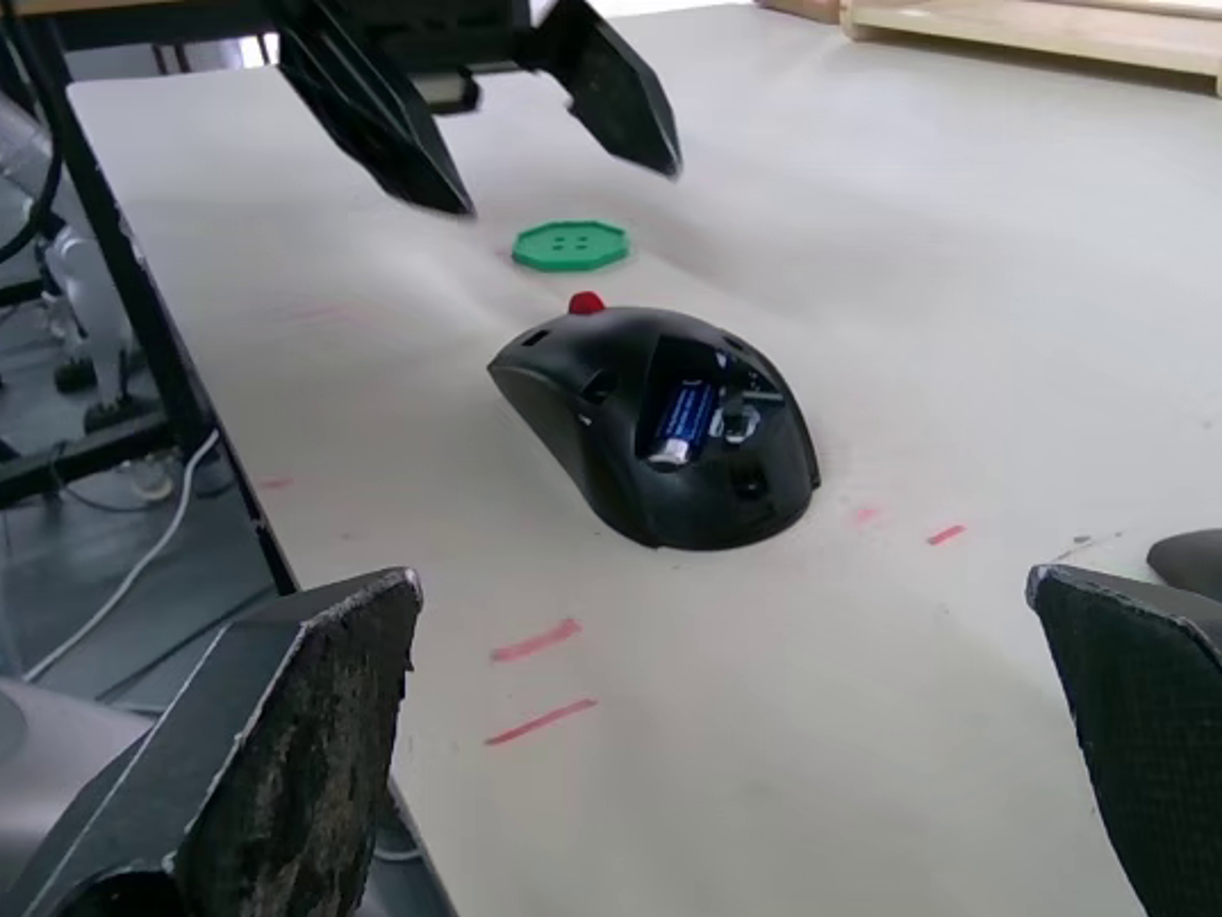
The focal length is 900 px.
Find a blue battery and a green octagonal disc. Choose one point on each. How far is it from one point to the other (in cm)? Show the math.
Blue battery: at (686, 417), depth: about 22.6 cm
Green octagonal disc: at (567, 244), depth: about 38.3 cm
Difference across the image: about 10.4 cm
Depth difference = 38.3 - 22.6 = 15.7 cm
Straight-line distance = sqrt(difference across the image^2 + depth difference^2) = sqrt(10.4^2 + 15.7^2) = 18.8 cm
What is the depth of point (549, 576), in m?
0.224
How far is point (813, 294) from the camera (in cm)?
34.8
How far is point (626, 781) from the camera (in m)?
0.173
